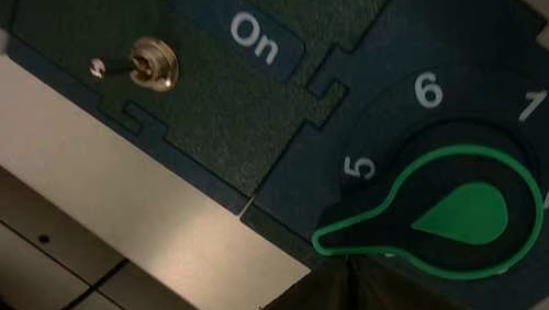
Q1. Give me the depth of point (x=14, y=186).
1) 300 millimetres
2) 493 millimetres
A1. 2) 493 millimetres

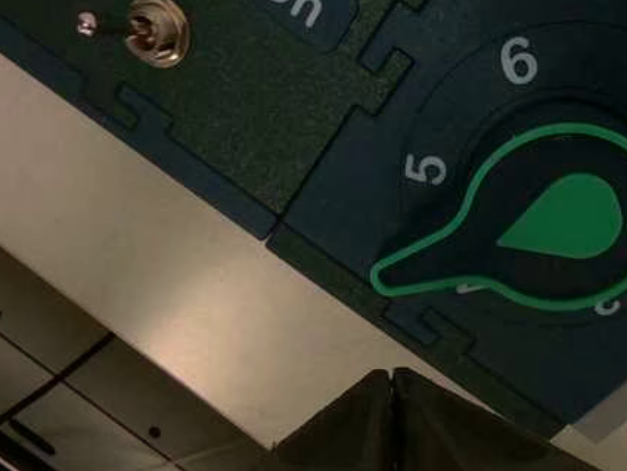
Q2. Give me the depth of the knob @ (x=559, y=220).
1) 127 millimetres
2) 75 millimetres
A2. 1) 127 millimetres

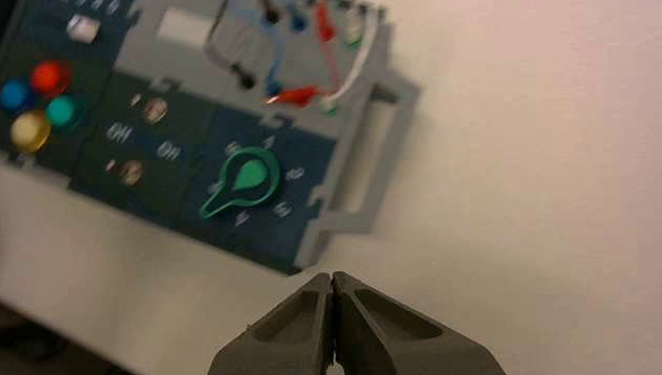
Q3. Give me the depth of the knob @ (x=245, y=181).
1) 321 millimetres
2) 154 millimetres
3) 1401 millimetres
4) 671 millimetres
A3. 1) 321 millimetres

